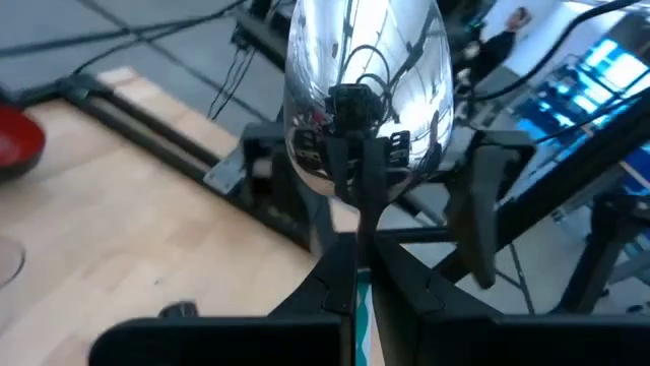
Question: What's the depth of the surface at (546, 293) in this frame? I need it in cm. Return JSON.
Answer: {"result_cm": 279.8}

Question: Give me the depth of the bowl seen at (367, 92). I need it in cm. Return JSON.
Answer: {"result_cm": 9.3}

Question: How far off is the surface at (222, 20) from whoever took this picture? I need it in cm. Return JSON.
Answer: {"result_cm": 322.3}

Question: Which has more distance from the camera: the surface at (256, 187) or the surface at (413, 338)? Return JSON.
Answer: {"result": "surface at (256, 187)"}

